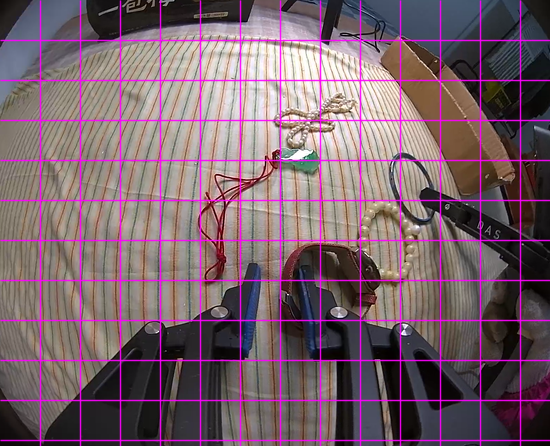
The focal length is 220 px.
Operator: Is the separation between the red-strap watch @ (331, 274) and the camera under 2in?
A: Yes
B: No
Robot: B: No
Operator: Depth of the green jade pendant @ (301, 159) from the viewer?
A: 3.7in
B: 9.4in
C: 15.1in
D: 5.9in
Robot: D: 5.9in
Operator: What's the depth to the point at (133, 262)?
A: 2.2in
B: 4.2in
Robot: B: 4.2in
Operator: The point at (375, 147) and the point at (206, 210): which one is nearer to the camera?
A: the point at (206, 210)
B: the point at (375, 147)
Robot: A: the point at (206, 210)
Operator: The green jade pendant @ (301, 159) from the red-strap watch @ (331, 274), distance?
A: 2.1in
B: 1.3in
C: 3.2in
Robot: C: 3.2in
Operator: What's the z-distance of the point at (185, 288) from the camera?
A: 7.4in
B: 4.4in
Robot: B: 4.4in
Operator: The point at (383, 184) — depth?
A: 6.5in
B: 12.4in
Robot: A: 6.5in
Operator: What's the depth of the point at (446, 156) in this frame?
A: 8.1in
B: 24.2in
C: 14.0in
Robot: A: 8.1in
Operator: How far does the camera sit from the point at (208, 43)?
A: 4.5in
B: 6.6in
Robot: B: 6.6in
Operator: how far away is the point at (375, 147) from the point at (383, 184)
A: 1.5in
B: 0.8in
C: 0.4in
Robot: A: 1.5in
